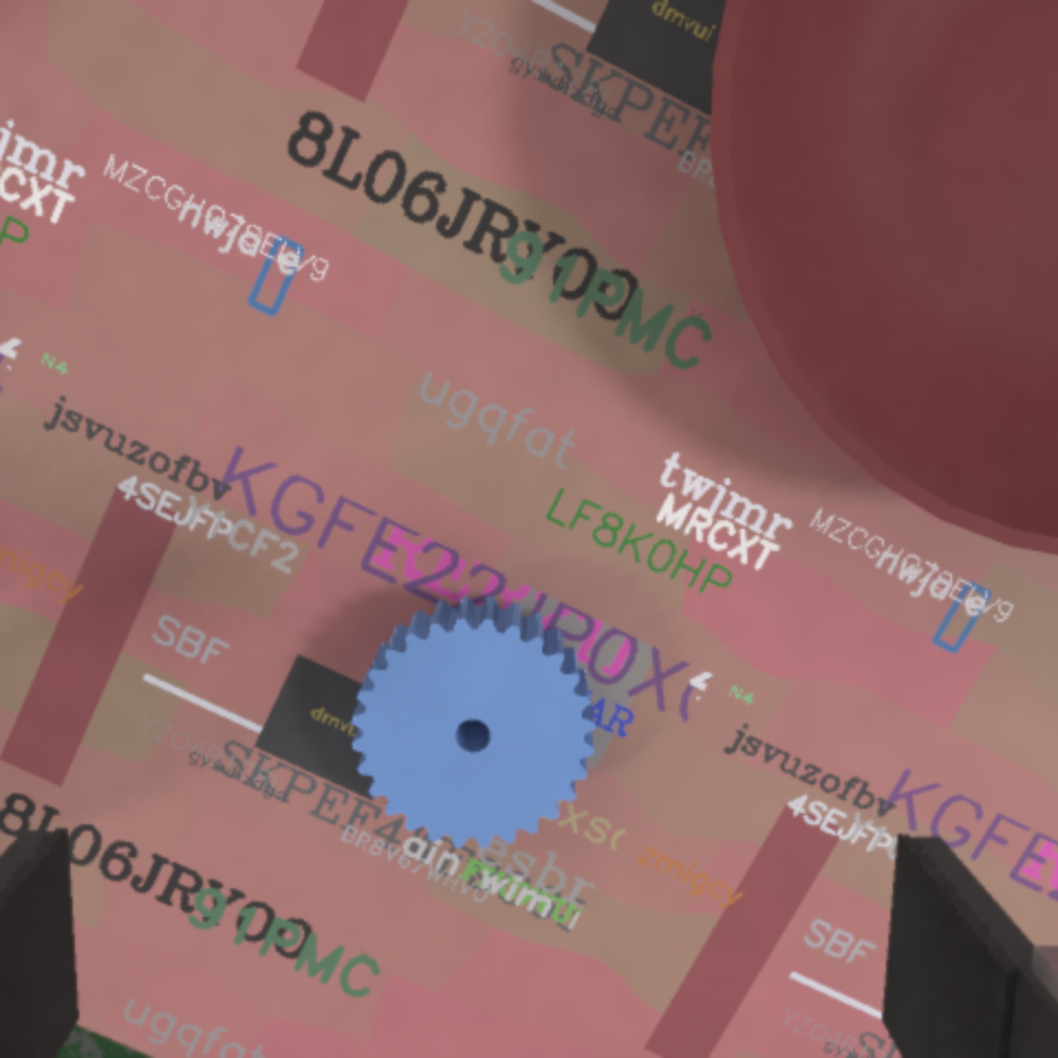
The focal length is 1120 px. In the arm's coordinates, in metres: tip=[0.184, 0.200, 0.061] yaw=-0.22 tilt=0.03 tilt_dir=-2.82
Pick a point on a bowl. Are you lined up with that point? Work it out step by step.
Bowl: at (992, 252)
Going straight down, the gripper lands at: (503, 657)
Gap right in the image ≈ 0.092 m
Gap up in the image ≈ 0.079 m
Image right, in the arm's axes = (cos(yaw), sin(yaw)) = (cos(-0.22), sin(-0.22)) = (0.976, -0.218)
Image up, in the arm's axes = (-sin(yaw), cos(yaw)) = (0.218, 0.976)
Move = gap right * image right + gap up * image up = 0.092 * (0.976, -0.218) + 0.079 * (0.218, 0.976) = (0.107, 0.057) m
Target = tip + move = (0.184, 0.200) + (0.107, 0.057) = (0.291, 0.257) m
Distance to move = sqrt(0.107^2 + 0.057^2) = 0.121 m
Lined up (within 0.02 m)? 0.121 >= 0.02, so no
